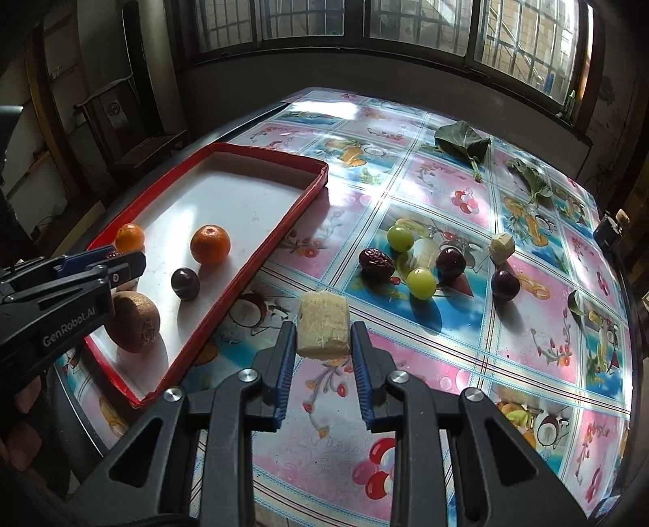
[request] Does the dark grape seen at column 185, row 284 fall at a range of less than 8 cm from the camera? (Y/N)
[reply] N
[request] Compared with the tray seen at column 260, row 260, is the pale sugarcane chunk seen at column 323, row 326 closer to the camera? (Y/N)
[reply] Y
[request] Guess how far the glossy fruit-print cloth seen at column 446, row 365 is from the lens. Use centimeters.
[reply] 16.1 cm
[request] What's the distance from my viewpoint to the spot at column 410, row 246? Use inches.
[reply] 8.4 in
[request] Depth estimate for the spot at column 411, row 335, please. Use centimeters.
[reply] 17.7 cm
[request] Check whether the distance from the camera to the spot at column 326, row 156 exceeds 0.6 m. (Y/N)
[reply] N
